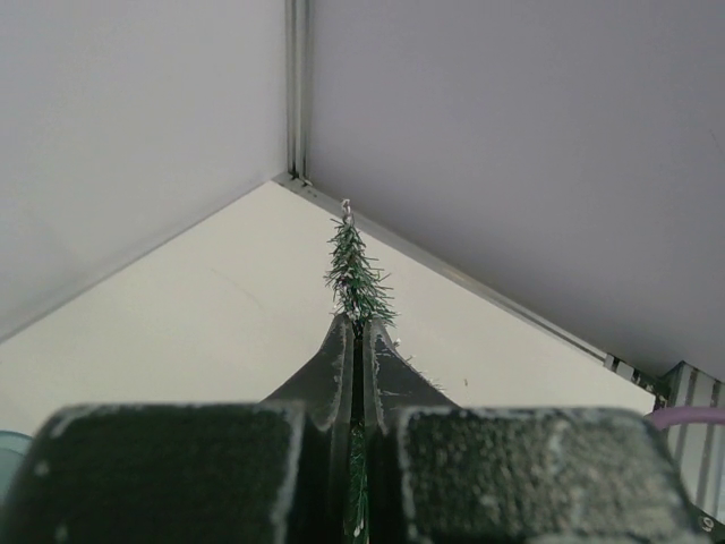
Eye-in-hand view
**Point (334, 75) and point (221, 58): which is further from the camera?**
point (334, 75)

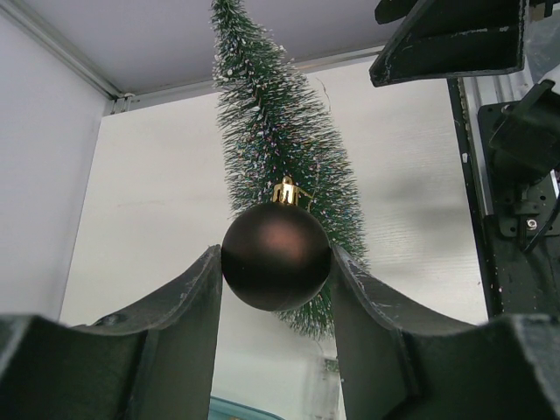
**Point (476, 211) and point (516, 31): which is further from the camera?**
point (476, 211)

